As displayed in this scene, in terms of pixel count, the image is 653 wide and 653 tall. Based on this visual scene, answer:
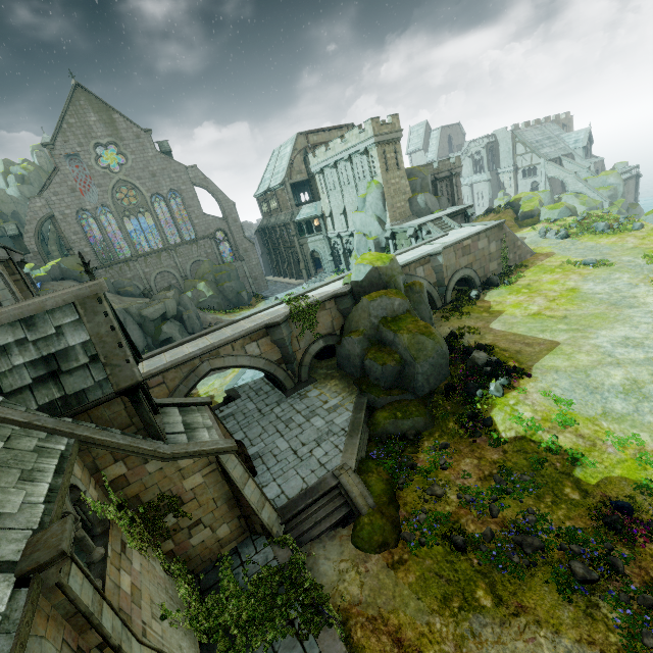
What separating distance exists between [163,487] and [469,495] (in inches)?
437

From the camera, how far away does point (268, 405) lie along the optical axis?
816 inches

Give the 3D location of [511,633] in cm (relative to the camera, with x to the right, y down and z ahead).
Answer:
(502, 830, 884)

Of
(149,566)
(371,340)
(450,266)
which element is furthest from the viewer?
(450,266)

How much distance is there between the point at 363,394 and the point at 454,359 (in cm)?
583

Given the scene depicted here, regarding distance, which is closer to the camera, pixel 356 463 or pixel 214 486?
pixel 214 486

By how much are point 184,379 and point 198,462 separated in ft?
26.6

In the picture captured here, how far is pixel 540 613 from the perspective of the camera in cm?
905

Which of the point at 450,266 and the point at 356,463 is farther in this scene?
the point at 450,266

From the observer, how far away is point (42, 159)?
62.2 m

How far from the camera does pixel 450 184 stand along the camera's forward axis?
43.9 m

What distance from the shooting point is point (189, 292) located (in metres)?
44.0

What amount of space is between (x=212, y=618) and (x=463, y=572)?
7898mm

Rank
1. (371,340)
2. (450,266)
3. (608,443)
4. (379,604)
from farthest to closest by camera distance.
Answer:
(450,266)
(371,340)
(608,443)
(379,604)

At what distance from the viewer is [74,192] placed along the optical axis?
3984cm

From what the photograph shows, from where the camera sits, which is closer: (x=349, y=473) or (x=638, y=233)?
(x=349, y=473)

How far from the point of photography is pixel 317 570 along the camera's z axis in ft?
37.2

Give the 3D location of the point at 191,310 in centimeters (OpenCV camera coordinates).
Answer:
(-1588, -186, 3834)

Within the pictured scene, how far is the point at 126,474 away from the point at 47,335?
4766 millimetres

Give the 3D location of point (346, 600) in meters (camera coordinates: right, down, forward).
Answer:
(0.63, 8.73, 10.41)

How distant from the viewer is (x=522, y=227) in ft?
143

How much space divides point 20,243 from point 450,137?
85.3 meters

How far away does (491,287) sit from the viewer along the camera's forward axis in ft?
93.1
